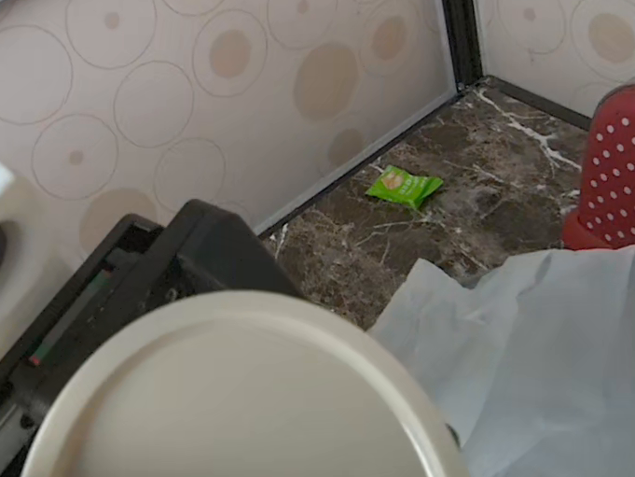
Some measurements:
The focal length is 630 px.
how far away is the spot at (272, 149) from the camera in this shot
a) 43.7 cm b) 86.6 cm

b

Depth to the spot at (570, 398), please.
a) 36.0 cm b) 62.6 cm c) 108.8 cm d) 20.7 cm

a

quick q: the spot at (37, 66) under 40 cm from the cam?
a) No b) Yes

a

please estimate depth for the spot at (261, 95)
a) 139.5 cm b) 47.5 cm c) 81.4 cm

c

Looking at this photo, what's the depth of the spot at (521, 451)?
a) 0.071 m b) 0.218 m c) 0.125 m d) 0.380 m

d

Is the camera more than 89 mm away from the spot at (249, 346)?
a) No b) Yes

b

